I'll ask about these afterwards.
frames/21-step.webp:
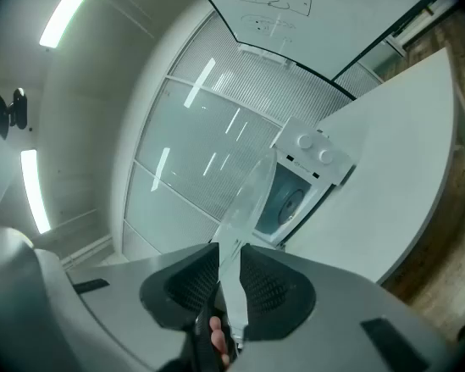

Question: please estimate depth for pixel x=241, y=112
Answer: 100.5 centimeters

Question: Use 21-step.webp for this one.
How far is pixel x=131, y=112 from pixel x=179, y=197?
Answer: 132.3 centimeters

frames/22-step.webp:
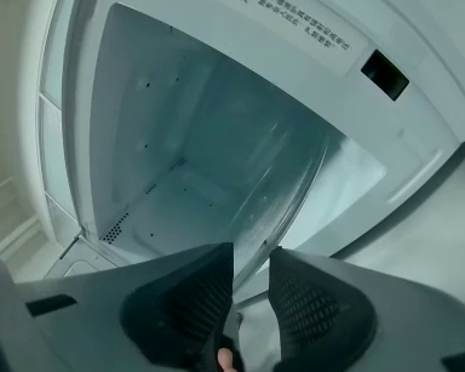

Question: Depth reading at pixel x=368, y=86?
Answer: 5.6 centimeters

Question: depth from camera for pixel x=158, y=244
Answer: 28.4 centimeters

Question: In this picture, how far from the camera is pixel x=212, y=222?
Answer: 36.4 centimeters

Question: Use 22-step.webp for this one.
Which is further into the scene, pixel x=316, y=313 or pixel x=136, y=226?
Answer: pixel x=136, y=226

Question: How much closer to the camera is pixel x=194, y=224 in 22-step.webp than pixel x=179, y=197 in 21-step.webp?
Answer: 97.2 centimeters

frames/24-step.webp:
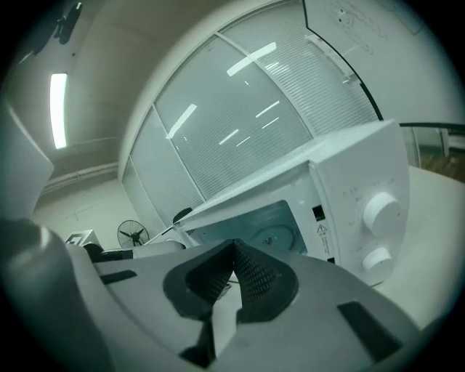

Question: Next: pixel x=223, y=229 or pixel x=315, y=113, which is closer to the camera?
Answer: pixel x=223, y=229

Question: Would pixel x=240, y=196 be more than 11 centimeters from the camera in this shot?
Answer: yes

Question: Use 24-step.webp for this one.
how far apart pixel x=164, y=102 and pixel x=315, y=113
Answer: 145.5 centimeters

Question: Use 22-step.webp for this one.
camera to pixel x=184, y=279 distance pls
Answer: 7.0 centimeters

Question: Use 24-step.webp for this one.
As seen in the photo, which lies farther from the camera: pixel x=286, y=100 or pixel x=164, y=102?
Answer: pixel x=164, y=102

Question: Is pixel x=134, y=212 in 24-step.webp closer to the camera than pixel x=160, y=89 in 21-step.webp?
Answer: no

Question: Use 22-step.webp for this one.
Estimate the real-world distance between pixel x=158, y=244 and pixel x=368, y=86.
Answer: 31.6 centimeters

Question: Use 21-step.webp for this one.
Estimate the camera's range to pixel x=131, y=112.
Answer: 125.8 centimeters

